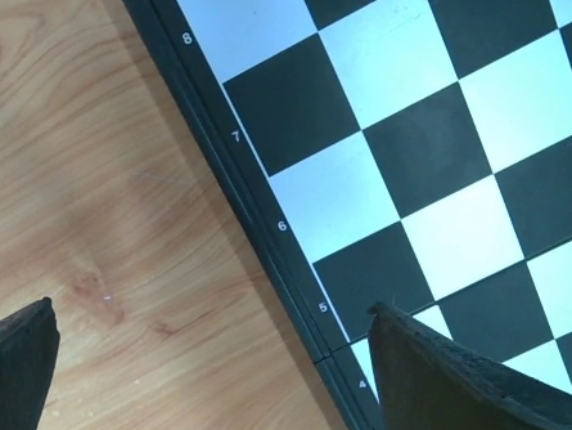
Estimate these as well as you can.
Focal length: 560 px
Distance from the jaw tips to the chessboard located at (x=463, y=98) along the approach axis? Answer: 77 millimeters along the approach axis.
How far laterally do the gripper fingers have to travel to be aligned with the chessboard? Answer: 84 millimeters right, more or less.
